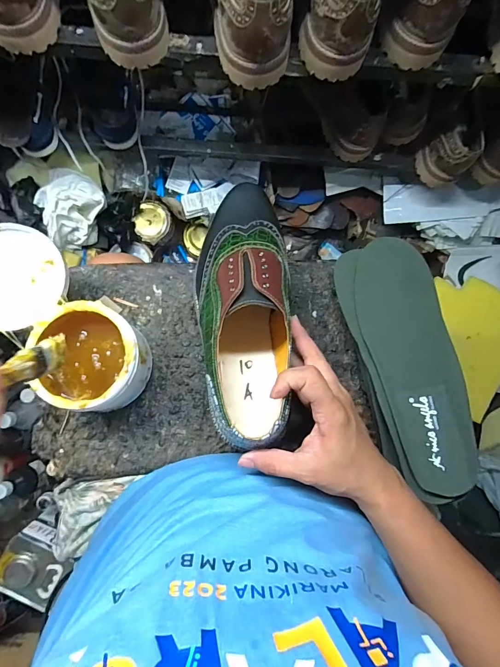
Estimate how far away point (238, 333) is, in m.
0.317
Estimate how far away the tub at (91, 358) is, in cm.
37.4
